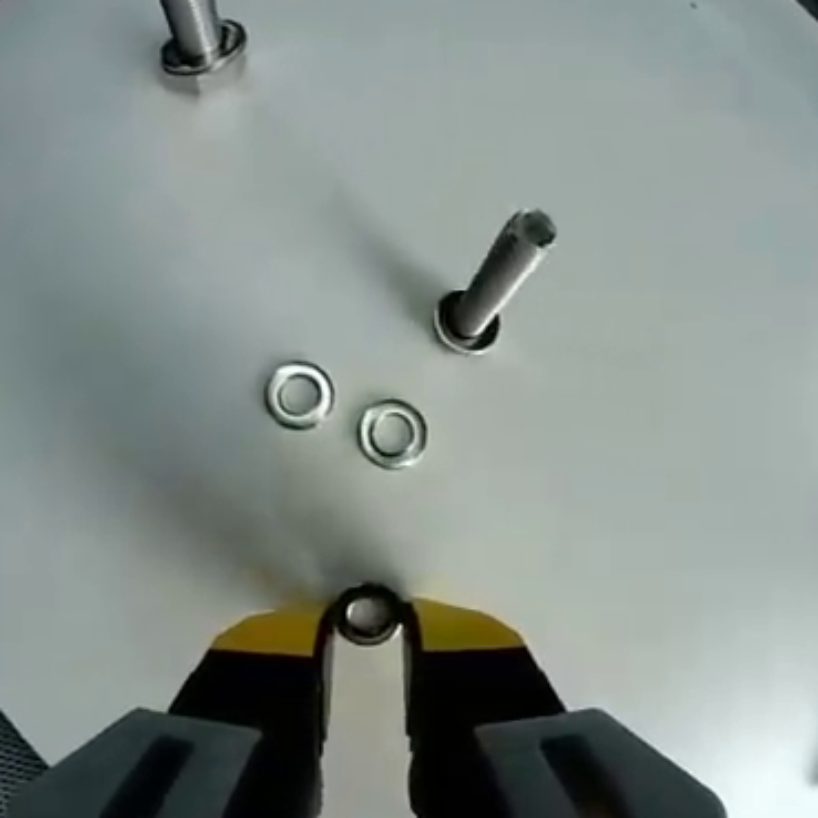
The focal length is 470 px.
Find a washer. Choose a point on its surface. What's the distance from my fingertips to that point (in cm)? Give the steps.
Where the fingertips would meet: pixel (385, 590), depth: about 12.8 cm
Washer: pixel (293, 373), depth: about 12.8 cm
Forward = object depth - fingertip depth = 12.8 - 12.8 = 0.0 cm
Right of the fingertips: about -2.6 cm
Down from the fingertips: about -6.2 cm
Straight-line distance = sqrt(forward^2 + right^2 + down^2) = sqrt(0.0^2 + (-2.6)^2 + (-6.2)^2) = 6.7 cm
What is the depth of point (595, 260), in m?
0.137
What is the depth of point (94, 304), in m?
0.133
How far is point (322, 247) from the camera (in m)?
0.136
